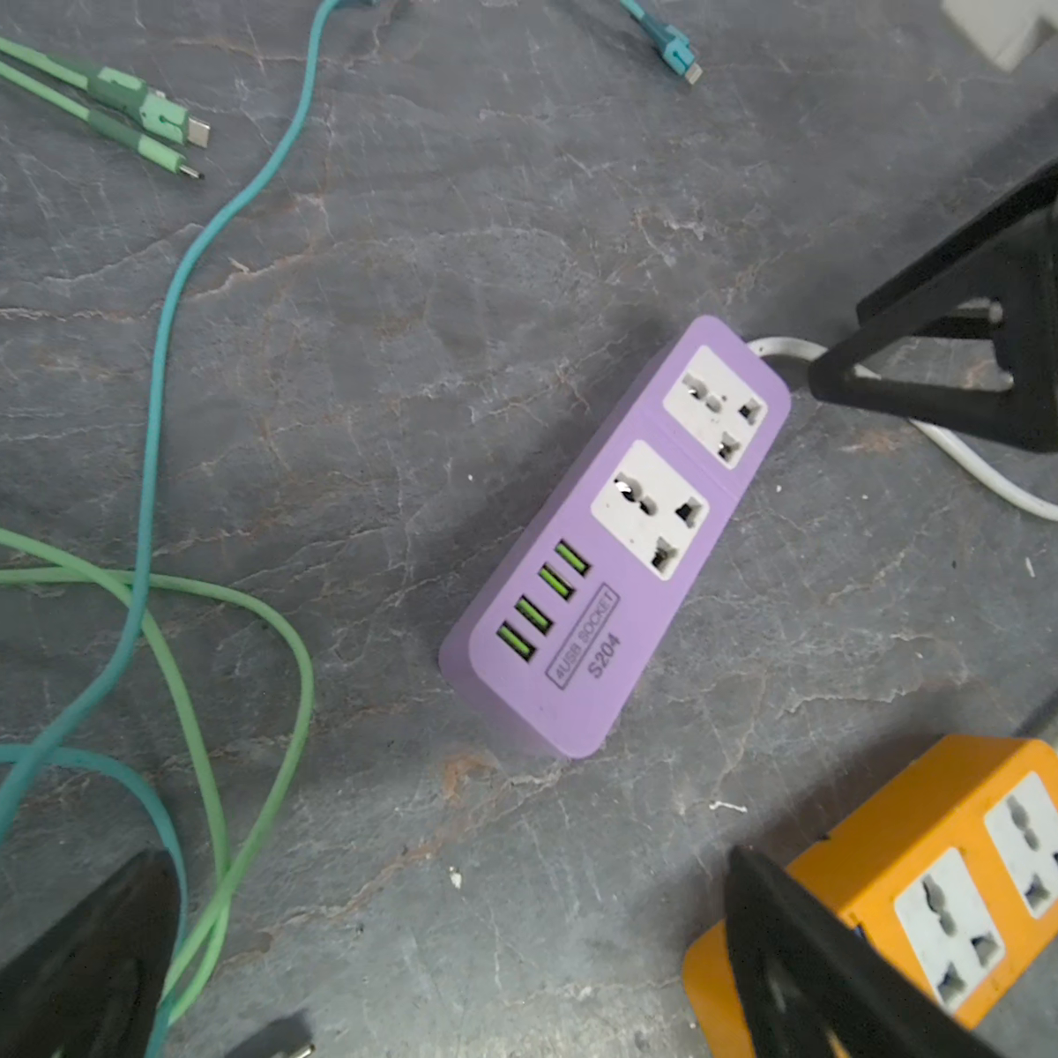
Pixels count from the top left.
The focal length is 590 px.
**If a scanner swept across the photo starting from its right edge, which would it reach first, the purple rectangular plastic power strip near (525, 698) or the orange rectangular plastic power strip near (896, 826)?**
the orange rectangular plastic power strip

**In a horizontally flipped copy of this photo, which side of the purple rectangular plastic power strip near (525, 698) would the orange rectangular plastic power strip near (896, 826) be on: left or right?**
left

